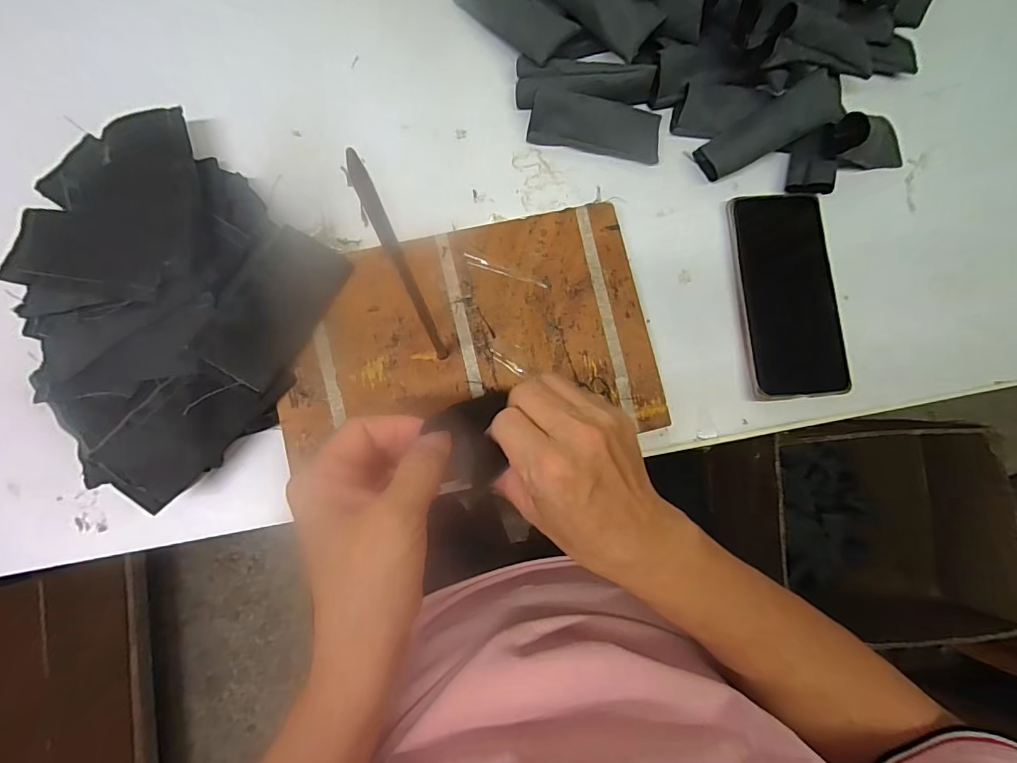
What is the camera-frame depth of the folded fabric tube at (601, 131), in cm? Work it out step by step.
Opposite edges: (530, 114), (658, 137)
Physical span parallel to the image plane ~ 10.1 cm
Apparent span = sqrt((658 - 530)**2 + (137 - 114)**2) = 130 px
Focal length ~ 470 px
Depth = focal length * physical span / apparent span = 470 * 10.1 / 130 = 36.5 cm
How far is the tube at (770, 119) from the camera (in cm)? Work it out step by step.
Opposite edges: (705, 175), (840, 85)
Physical span parallel to the image plane ~ 12.5 cm
Apparent span = sqrt((840 - 705)**2 + (175 - 85)**2) = 162 px
Depth = focal length * physical span / apparent span = 470 * 12.5 / 162 = 36.3 cm
